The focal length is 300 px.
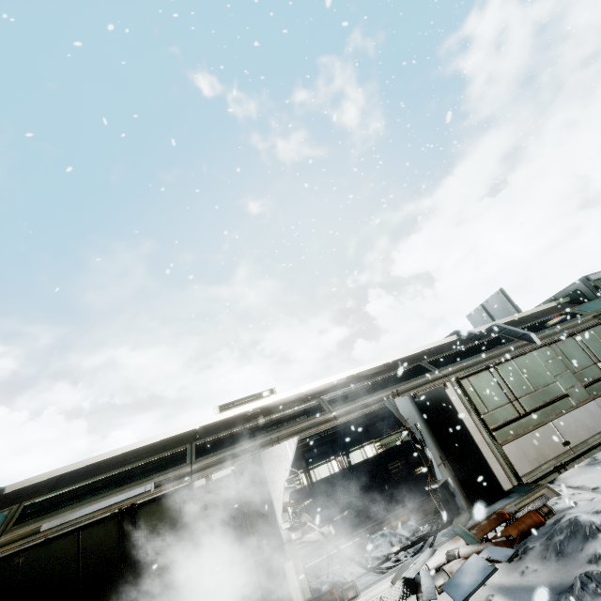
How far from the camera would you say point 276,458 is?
628cm

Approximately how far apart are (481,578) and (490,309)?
1794 centimetres

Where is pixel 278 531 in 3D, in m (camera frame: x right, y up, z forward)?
(-0.42, -4.42, 5.74)

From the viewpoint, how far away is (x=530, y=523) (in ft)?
17.2

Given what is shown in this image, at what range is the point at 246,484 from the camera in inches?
243

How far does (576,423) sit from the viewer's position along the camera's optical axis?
8109mm

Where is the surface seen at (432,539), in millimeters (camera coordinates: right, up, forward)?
(2708, -4905, 6168)

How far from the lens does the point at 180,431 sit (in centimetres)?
949

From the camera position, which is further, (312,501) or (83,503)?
(312,501)

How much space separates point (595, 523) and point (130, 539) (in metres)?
7.59

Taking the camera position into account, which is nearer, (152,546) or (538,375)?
(152,546)

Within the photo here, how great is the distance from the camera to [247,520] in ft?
19.4

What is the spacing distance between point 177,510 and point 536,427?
8.91 meters

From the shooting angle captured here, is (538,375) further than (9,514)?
Yes

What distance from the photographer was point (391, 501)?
39.7 ft

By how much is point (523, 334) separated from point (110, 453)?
44.6ft

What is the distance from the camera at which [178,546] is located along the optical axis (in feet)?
18.7

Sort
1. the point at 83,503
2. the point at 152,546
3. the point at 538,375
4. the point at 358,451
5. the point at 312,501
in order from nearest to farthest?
the point at 152,546, the point at 83,503, the point at 538,375, the point at 312,501, the point at 358,451

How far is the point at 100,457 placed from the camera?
8844mm

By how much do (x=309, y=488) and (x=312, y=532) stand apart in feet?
7.74

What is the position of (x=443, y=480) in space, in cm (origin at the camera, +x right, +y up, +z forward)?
(310, -389, 651)

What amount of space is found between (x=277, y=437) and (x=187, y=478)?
83.0 inches

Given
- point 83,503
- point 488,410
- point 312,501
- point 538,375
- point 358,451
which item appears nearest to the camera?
point 83,503
